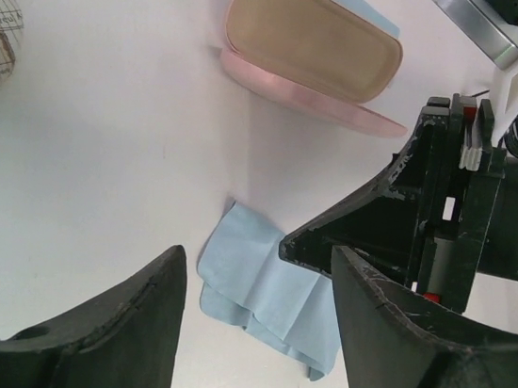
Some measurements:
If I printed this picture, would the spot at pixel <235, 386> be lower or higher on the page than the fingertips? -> lower
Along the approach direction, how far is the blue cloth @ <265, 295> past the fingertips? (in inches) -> 1.8
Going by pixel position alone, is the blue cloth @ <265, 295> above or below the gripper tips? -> below
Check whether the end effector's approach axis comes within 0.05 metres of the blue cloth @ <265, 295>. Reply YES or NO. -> NO
